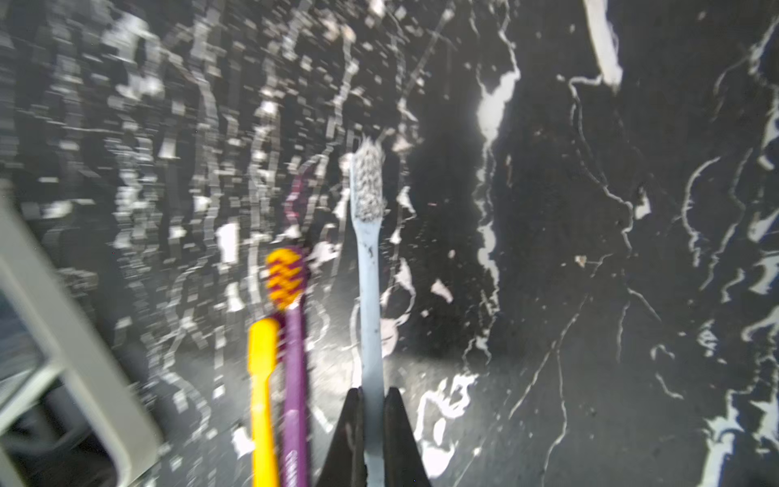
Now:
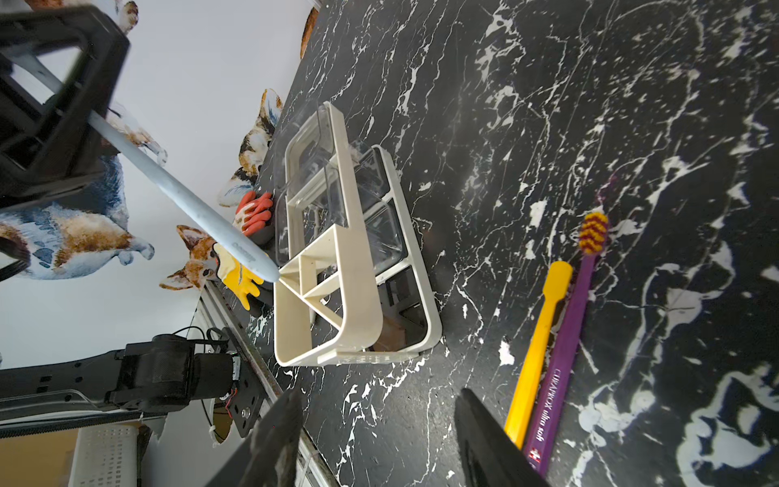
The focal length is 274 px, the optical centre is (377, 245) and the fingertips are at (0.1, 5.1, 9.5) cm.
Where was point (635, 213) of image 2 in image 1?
[328, 232]
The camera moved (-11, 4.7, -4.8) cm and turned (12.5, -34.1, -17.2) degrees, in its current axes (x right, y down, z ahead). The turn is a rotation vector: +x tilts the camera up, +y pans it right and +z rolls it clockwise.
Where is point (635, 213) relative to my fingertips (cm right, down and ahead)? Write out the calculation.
Same point in image 1: (328, 232)
Lens distortion: small
Corrected for the turn = (328, 232) rotated by (-12.5, 34.1, 17.2) degrees = (494, 306)
Disparity in x = 494 - 635 = -141 px
Pixels from centre = 494 - 377 = 117 px
Depth = (focal length * move right - pixels from centre * move ahead) / disparity = (274 * (-11) - 117 * (-4.8)) / (-141) = (-3014 - (-561.6)) / (-141) = -2452.4 / (-141) = 17.4 cm
Right of the camera: about 16.5 cm
Down from the camera: about -1.9 cm
Offset = (right, down, depth) - fingertips = (16.5, -1.9, 17.4) - (0.1, 5.1, 9.5) = (16.4, -7.0, 7.9) cm
Would the fingertips close on that exact spot? no
